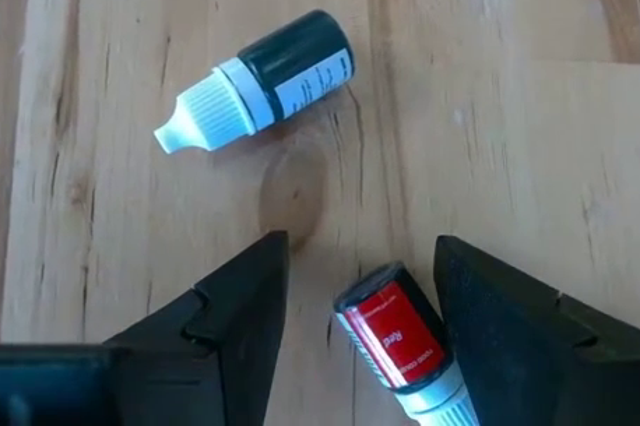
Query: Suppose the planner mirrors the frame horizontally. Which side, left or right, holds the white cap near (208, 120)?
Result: right
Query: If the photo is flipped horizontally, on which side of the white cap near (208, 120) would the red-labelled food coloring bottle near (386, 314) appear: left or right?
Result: left
